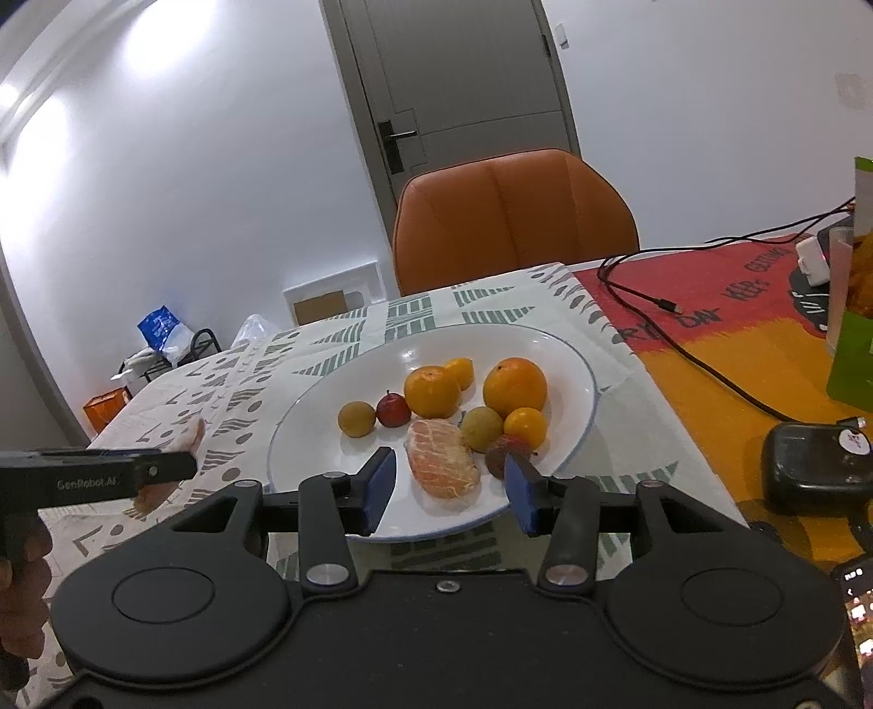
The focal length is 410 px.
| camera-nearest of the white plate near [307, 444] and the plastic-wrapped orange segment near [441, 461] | plastic-wrapped orange segment |
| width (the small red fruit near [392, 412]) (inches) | 0.9 |
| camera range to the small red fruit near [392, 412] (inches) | 11.0 |
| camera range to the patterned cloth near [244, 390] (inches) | 15.5 |
